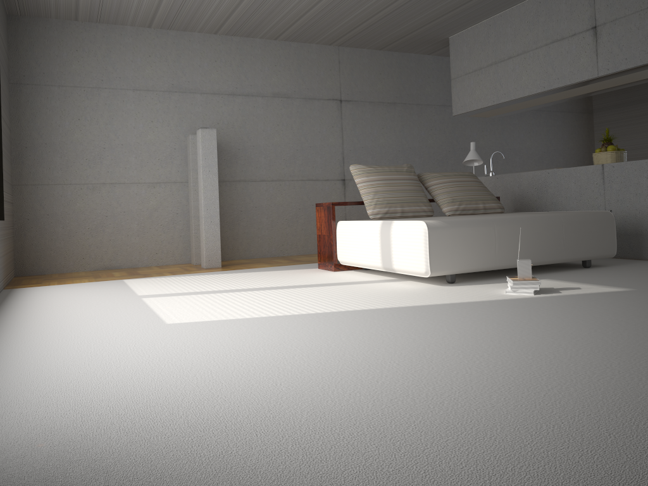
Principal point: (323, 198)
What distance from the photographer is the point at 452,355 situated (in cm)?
236

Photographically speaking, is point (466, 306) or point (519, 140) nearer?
point (466, 306)

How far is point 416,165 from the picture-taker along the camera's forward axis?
358 inches

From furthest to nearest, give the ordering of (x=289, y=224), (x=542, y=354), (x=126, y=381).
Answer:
(x=289, y=224) → (x=542, y=354) → (x=126, y=381)

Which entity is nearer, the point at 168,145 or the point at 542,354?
the point at 542,354

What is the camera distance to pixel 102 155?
710cm

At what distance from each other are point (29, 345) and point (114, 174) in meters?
4.56

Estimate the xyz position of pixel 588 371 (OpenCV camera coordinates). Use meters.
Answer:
(0.98, 0.64, 2.06)

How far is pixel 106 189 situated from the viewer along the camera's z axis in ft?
23.3

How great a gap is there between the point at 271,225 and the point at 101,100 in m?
2.80

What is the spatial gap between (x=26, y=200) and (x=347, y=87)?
469 cm

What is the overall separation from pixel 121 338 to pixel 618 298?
300cm

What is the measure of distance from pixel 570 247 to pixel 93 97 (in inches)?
228

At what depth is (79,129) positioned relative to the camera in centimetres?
700

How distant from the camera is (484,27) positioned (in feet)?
25.2

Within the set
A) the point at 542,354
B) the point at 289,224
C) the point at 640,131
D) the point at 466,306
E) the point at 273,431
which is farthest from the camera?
the point at 640,131

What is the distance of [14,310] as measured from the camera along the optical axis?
160 inches

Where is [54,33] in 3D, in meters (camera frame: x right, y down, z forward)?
(-3.33, -2.04, 6.92)

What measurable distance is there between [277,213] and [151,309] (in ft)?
14.0

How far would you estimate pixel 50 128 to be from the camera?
22.5 feet

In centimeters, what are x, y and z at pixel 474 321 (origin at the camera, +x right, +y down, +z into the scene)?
(81, 67, 302)

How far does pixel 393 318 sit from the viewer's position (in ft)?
10.5

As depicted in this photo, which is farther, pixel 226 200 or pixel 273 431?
pixel 226 200
